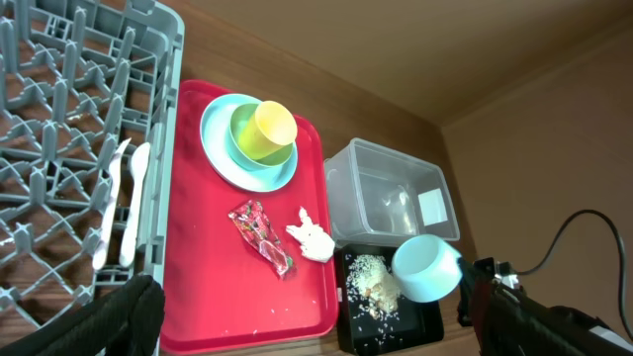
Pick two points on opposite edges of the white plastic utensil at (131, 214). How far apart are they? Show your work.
Physical size ~ 14.8 cm
Edges: (124, 266), (141, 145)
Apparent size = sqrt((141 - 124)**2 + (266 - 145)**2) = 122 px
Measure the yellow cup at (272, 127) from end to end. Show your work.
Physical size ~ 9.5 cm
Edges: (252, 158), (285, 109)
Apparent size = sqrt((285 - 252)**2 + (158 - 109)**2) = 59 px
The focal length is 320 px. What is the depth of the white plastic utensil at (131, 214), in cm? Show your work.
Distance = focal length * physical size / apparent size = 320 * 14.8 / 122 = 38.8 cm
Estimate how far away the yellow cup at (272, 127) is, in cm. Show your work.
Distance = focal length * physical size / apparent size = 320 * 9.5 / 59 = 51.5 cm
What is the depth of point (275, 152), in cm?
53.3
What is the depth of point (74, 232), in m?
0.358
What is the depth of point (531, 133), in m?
0.874
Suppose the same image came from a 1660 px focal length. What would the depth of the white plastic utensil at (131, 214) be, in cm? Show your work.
Distance = focal length * physical size / apparent size = 1660 * 14.8 / 122 = 201.4 cm
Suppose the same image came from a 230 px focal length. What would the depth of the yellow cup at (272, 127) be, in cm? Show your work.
Distance = focal length * physical size / apparent size = 230 * 9.5 / 59 = 37.0 cm
